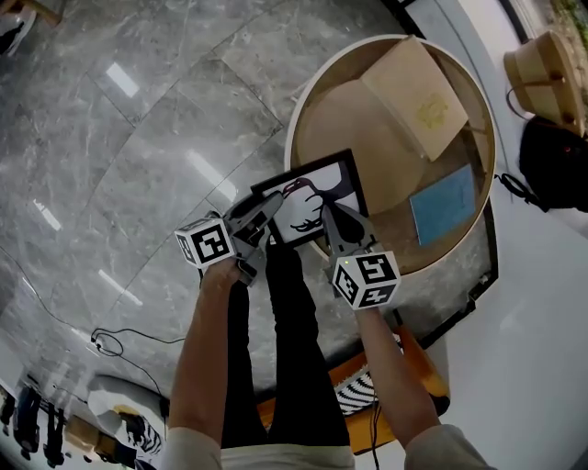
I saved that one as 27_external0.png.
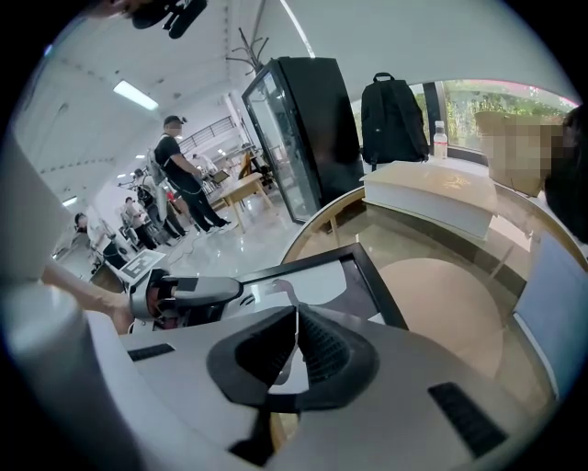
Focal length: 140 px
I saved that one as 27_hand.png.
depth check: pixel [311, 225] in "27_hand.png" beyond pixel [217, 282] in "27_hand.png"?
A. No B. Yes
B. Yes

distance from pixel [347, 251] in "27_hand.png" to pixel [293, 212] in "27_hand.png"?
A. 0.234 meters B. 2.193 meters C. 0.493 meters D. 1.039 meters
D. 1.039 meters

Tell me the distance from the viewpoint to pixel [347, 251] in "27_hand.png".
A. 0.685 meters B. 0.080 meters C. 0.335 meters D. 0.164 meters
D. 0.164 meters

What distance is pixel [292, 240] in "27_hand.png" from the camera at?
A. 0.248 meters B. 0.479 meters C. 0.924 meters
A. 0.248 meters

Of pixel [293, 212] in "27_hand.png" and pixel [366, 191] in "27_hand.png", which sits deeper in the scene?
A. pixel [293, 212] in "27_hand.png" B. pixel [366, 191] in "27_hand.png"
A. pixel [293, 212] in "27_hand.png"

